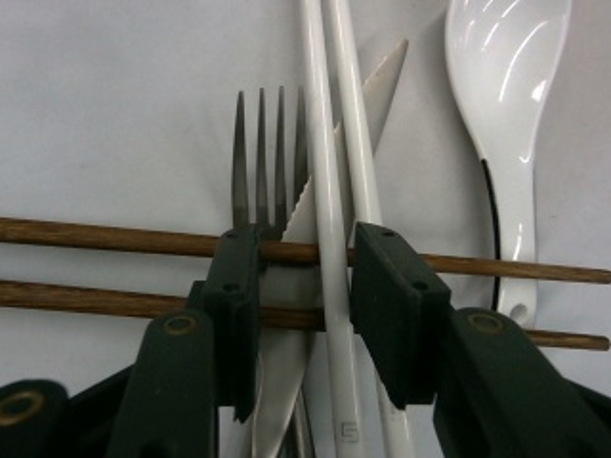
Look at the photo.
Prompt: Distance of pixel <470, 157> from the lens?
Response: Around 14.7 cm.

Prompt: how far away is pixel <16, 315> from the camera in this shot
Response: Around 10.8 cm.

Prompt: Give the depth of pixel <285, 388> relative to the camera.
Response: Around 11.3 cm.

